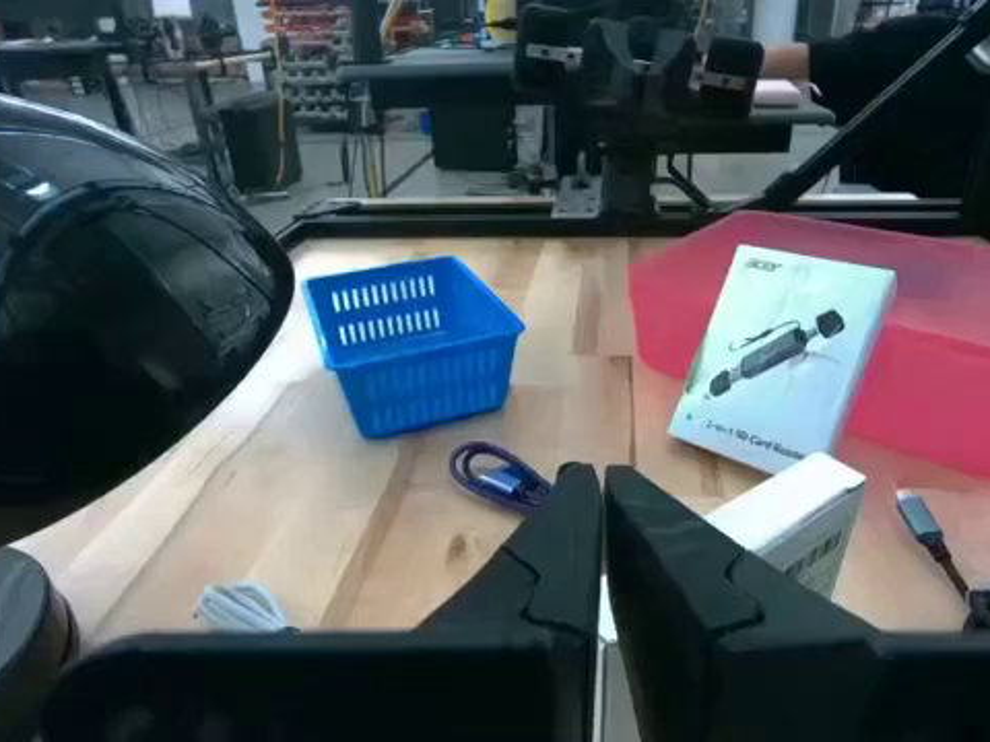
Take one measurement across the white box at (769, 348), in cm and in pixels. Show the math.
True size: about 8.0 cm
Edges: (709, 326), (857, 382)
Size in the image = sqrt((857 - 709)^2 + (382 - 326)^2) = 158 px
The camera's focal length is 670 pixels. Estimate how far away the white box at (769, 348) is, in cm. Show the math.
Distance = focal length * true size / size in the image = 670 * 8.0 / 158 = 33.9 cm
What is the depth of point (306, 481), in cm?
39.2
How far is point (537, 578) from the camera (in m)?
0.068
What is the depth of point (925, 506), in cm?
35.2
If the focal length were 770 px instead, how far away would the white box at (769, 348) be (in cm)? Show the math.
Distance = focal length * true size / size in the image = 770 * 8.0 / 158 = 39.0 cm
